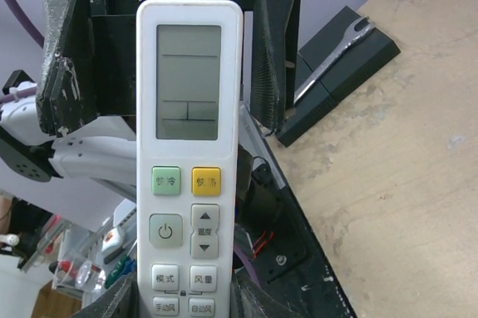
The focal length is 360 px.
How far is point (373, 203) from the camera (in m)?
0.415
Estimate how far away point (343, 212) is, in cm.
44.2
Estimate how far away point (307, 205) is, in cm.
49.1
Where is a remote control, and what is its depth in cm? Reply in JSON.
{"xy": [189, 31], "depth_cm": 11.7}
